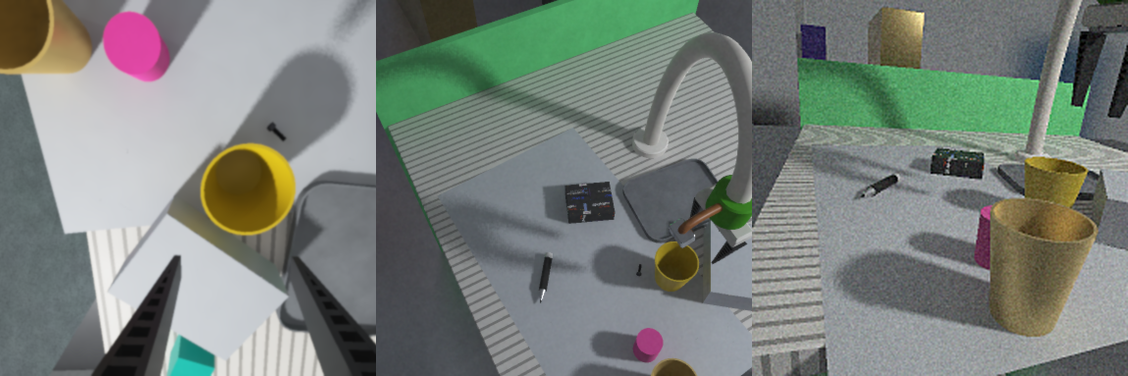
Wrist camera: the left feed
Compared with the jaws, the box located at (210, 279) is off to the left.
The side-to-side move that centers the gripper on the bolt is 0.053 m to the right.
The Euclidean distance from the gripper fingertips to the block located at (190, 359) is 0.247 m.
Right now, the tray is 0.260 m from the gripper tips.
